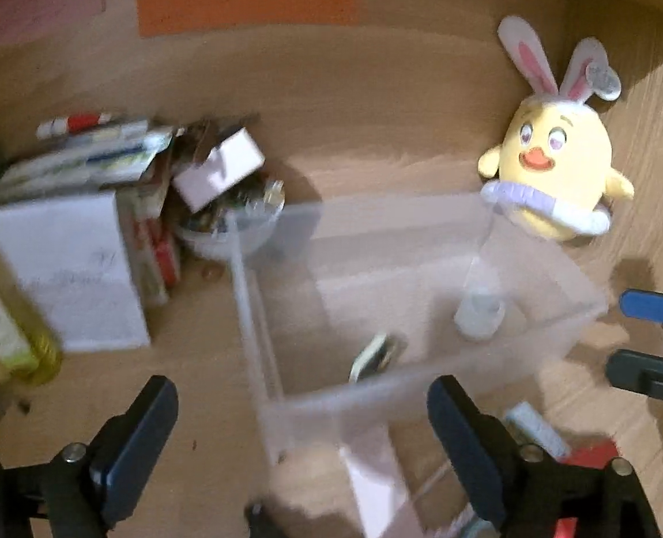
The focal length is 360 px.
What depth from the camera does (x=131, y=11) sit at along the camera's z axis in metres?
0.211

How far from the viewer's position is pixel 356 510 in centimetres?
17.1

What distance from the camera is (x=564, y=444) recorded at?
0.187 metres

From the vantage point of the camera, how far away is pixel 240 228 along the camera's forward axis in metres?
0.259

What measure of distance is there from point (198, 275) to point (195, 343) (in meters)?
0.079

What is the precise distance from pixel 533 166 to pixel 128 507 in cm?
43.3

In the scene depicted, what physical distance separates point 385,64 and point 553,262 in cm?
25.3

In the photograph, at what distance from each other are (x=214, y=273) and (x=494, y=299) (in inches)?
9.68

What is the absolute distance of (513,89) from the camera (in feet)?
1.261

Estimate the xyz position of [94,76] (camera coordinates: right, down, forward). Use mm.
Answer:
(-208, -179, 233)

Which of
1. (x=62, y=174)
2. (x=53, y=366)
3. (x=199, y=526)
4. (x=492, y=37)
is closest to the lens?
(x=199, y=526)

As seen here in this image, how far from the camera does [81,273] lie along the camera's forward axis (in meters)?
0.195

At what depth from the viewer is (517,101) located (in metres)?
0.397

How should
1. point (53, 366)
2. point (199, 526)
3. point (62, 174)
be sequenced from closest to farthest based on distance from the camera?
1. point (199, 526)
2. point (62, 174)
3. point (53, 366)

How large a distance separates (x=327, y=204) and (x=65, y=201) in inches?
7.37

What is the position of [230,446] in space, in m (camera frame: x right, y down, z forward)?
(-0.062, 0.111, 0.196)

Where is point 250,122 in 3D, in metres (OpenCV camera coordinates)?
(-0.077, -0.145, 0.323)

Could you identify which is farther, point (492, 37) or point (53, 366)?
point (492, 37)

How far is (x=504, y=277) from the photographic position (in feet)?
1.070

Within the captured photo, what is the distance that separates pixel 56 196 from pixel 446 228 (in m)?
0.318

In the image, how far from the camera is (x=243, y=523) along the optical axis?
0.522 ft

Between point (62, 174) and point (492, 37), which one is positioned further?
point (492, 37)
